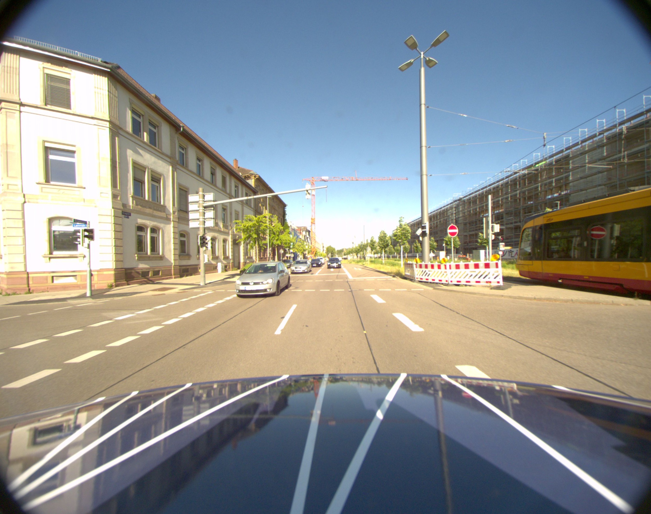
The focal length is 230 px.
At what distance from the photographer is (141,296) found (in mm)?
11182

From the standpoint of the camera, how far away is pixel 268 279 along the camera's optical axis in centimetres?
940

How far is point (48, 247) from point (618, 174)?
6615 centimetres

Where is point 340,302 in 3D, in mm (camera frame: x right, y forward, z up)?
(523, 8399, -1575)

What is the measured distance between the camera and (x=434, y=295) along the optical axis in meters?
9.39

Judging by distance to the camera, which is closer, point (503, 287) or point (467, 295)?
point (467, 295)

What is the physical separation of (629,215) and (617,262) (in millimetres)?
1454

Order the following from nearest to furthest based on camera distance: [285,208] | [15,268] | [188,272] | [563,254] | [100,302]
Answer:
[563,254]
[100,302]
[15,268]
[188,272]
[285,208]

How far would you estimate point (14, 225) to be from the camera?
36.1 ft

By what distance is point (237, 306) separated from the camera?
8.32 m

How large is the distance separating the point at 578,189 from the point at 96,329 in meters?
60.0

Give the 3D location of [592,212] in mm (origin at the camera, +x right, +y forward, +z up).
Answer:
(9213, 7923, 1634)

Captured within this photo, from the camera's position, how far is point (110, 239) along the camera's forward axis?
12.7m

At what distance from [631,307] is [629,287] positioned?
139 centimetres

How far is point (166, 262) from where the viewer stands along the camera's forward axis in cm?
1687

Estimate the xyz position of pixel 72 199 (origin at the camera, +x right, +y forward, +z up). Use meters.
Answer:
(-13.32, 11.96, 3.15)

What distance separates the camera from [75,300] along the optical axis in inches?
407

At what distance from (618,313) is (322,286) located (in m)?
10.7

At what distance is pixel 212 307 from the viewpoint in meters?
8.31

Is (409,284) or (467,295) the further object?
(409,284)

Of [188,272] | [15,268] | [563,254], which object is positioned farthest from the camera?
[188,272]

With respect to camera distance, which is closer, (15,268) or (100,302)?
(100,302)

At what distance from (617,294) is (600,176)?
1888 inches
